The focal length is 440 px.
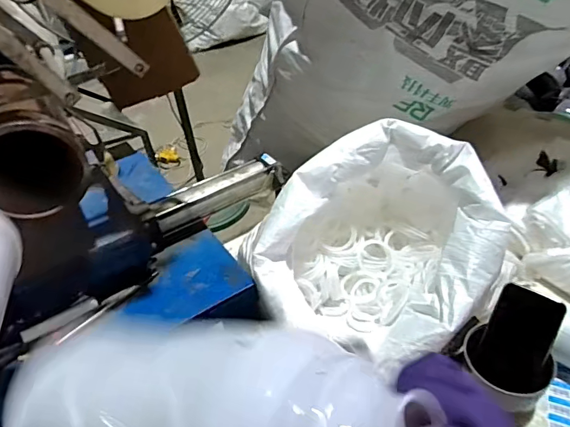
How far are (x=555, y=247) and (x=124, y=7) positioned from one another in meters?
0.737

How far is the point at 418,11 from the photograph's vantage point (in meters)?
0.767

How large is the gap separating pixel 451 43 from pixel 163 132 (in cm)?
201.2

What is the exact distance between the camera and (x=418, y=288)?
676mm

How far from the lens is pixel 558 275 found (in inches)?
28.38

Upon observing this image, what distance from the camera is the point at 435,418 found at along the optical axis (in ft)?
0.812

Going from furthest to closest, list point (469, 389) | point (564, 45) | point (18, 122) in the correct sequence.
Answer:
point (564, 45), point (18, 122), point (469, 389)

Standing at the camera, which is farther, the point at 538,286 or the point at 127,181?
the point at 127,181

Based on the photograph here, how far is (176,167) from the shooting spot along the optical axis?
7.389 ft

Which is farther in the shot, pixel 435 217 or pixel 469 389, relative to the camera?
pixel 435 217

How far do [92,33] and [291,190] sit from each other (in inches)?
12.37

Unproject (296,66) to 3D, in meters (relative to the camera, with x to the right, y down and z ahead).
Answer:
(0.024, -0.322, 0.957)

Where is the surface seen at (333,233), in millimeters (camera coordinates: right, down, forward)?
(84, 34, 751)

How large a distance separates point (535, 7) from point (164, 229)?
721mm

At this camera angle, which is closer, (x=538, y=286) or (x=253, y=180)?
(x=538, y=286)

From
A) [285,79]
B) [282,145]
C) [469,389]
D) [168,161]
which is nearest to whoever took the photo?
[469,389]

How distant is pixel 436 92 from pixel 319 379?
30.02 inches

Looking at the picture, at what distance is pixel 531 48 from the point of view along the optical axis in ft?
2.582

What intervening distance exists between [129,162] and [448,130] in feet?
2.490

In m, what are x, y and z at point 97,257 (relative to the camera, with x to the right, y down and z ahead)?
(-0.288, 0.068, 0.669)

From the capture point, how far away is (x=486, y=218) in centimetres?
60.7

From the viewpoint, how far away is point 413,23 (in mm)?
783

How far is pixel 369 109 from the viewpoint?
3.053 ft
